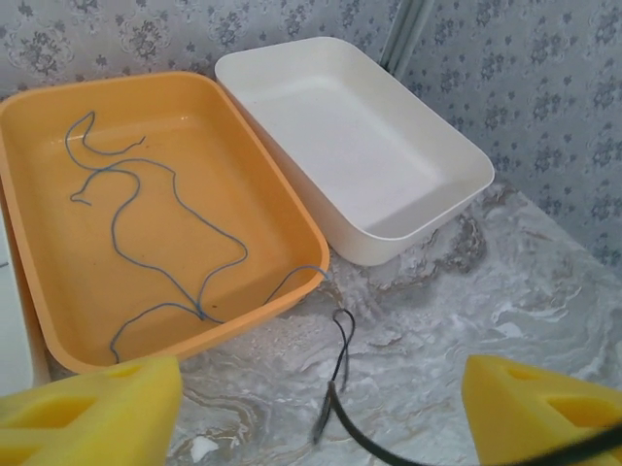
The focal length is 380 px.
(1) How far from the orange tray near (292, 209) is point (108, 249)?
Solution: The distance is about 0.198 meters.
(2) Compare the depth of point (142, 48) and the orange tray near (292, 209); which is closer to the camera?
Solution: Looks like the orange tray near (292, 209).
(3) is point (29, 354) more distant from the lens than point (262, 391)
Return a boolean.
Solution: False
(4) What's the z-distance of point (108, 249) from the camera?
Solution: Close to 0.399 meters.
